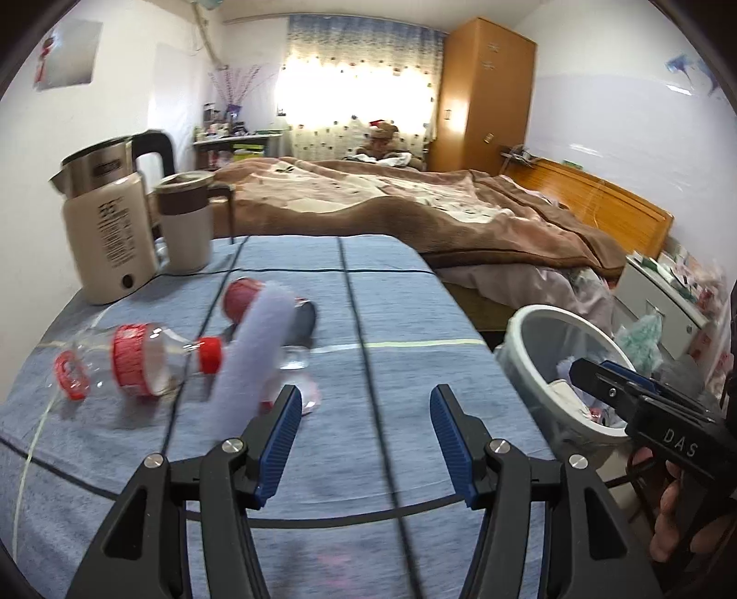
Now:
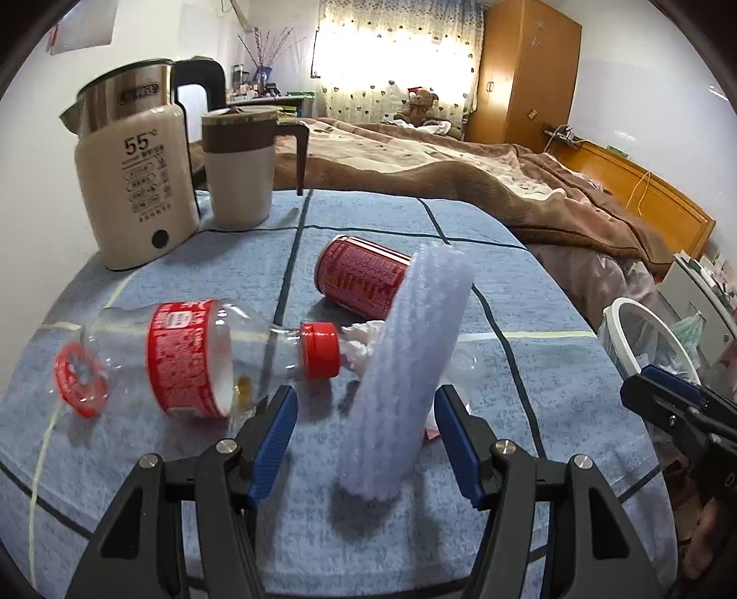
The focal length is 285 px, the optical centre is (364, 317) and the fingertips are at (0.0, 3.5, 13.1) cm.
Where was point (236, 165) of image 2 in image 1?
[181, 223]
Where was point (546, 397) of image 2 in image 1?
[395, 394]
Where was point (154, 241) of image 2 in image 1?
[123, 283]
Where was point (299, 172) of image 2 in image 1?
[229, 225]
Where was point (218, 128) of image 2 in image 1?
[166, 195]
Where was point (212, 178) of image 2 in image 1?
[165, 233]
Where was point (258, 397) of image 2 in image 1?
[179, 387]
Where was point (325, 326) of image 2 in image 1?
[213, 341]
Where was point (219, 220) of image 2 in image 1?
[172, 265]
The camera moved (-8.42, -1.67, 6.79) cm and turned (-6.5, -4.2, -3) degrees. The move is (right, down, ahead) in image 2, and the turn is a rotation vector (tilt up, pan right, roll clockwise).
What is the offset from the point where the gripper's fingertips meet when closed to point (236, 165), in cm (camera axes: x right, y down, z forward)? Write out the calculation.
In image 1: (181, 223)
Lens distortion: too large to triangulate
Depth: about 23.2 cm
Right of the camera: about -12.7 cm
Down from the camera: about -15.1 cm
Offset = (right, down, depth) - fingertips = (-12.7, -15.1, 23.2) - (0.0, 3.5, 13.1) = (-12.7, -18.6, 10.1) cm
Would closing now pinch that exact spot? no
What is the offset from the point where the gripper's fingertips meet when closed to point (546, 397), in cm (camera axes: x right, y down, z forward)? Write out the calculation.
In image 1: (395, 394)
Lens distortion: too large to triangulate
Depth: about 15.9 cm
Right of the camera: about 12.4 cm
Down from the camera: about 5.5 cm
Offset = (right, down, depth) - fingertips = (12.4, 5.5, 15.9) - (0.0, 3.5, 13.1) = (12.4, 2.0, 2.8) cm
Would closing now pinch that exact spot? no
